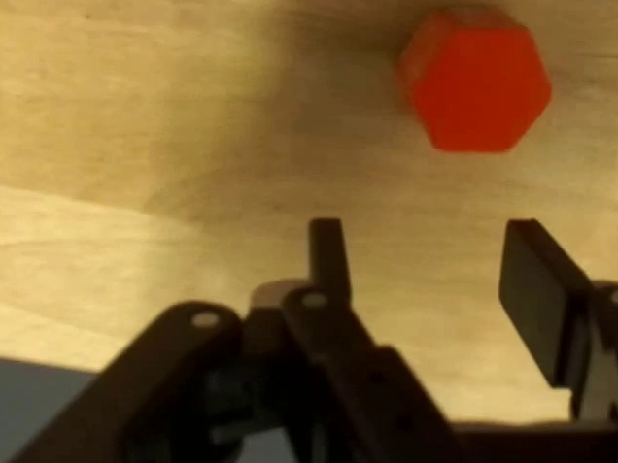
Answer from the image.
How much jaw opening does the red block located at column 484, row 90 require, in cm? Just the number. 3.5
how far away is the red block located at column 484, row 90 from the camera in this shot
In cm, please. Just the number. 17.9
